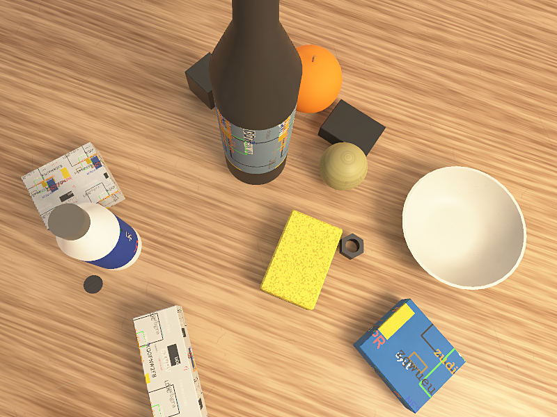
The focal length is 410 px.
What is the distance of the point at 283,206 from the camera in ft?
1.62

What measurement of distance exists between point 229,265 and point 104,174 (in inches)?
6.92

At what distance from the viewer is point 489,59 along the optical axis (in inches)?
22.23

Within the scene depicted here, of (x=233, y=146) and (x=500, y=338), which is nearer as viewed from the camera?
(x=233, y=146)

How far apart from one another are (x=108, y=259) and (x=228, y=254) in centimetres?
13.1

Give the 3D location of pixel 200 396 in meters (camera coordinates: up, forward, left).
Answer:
(-0.192, 0.416, 0.080)

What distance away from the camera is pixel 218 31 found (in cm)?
55.4

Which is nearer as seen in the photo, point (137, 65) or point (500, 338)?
point (500, 338)

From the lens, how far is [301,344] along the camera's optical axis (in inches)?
17.84

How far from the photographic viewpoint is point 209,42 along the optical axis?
54.8 cm

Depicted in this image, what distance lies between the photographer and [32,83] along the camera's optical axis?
0.52m

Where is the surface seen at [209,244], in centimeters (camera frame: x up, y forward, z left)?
(-4.2, 47.7, 8.0)

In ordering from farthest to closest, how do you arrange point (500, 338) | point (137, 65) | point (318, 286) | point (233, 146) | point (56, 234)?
point (137, 65) → point (500, 338) → point (318, 286) → point (233, 146) → point (56, 234)

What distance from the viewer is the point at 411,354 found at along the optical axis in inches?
16.84

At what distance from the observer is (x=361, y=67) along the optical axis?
0.55m

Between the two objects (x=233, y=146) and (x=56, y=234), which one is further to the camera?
(x=233, y=146)

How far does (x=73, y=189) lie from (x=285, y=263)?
0.25 meters

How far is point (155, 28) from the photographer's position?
1.803 feet

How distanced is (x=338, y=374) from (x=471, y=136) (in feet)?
1.13

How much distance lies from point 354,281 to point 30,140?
0.43 m

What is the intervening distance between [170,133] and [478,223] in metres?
0.40

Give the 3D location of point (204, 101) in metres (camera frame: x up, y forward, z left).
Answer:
(0.136, 0.518, 0.094)

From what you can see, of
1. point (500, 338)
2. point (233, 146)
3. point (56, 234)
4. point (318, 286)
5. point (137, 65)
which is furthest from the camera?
point (137, 65)
